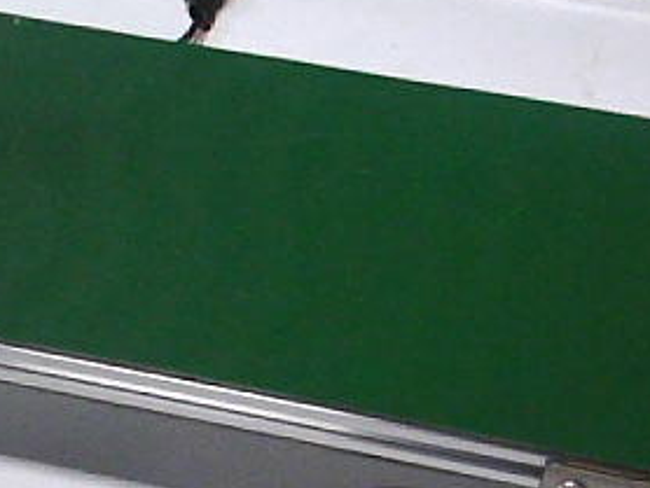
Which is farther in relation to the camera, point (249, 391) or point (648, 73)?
point (648, 73)

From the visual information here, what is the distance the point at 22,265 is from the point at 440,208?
0.138 meters

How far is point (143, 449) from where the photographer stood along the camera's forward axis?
15.14 inches

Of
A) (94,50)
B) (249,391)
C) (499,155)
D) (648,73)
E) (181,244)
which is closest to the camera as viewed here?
(249,391)

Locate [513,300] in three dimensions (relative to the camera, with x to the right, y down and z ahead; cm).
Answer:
(6.0, 1.8, 36.3)

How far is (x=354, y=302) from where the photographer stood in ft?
1.191

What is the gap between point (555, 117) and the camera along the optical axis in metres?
0.416

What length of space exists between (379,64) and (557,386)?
24.4 centimetres

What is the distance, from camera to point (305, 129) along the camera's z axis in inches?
16.28

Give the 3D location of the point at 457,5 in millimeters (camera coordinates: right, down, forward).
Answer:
(66, -118, 573)

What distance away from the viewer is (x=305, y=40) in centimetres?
55.6

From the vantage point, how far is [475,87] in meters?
0.535

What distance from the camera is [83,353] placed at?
35.0cm

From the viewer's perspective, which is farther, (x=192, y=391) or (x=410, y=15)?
(x=410, y=15)

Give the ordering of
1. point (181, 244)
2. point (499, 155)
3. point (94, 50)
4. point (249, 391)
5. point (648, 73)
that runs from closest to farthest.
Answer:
point (249, 391) < point (181, 244) < point (499, 155) < point (94, 50) < point (648, 73)

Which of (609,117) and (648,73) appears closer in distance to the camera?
(609,117)

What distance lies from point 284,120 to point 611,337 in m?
0.141

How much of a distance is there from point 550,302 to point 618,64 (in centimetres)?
22.0

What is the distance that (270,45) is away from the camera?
55.3cm

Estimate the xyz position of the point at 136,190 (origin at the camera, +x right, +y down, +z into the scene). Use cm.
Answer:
(-6.4, -1.8, 39.4)

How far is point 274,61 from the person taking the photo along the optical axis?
0.436 m

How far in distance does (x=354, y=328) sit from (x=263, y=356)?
30mm

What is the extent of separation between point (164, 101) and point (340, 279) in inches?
4.10
